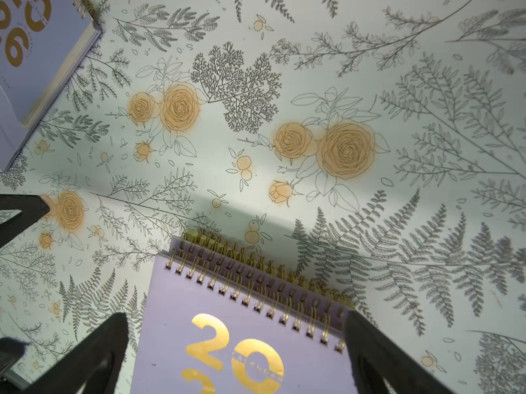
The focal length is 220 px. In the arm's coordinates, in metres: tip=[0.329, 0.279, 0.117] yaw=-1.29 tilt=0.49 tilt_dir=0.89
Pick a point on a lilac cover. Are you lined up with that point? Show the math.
Lilac cover: at (318, 370)
Going straight down, the gripper lands at: (267, 253)
Error right in the image ≈ 0.039 m
Error up in the image ≈ -0.051 m
Image right, in the arm's axes = (cos(yaw), sin(yaw)) = (cos(-1.29), sin(-1.29)) = (0.277, -0.961)
Image up, in the arm's axes = (-sin(yaw), cos(yaw)) = (0.961, 0.277)
Move = error right × image right + error up × image up = 0.039 × (0.277, -0.961) + (-0.051) × (0.961, 0.277) = (-0.038, -0.052) m
Target = tip + move = (0.329, 0.279) + (-0.038, -0.052) = (0.291, 0.227) m
Length of the move = √((-0.038)² + (-0.052)²) = 0.064 m
Lined up (within 0.02 m)? 0.064 ≥ 0.02, so no
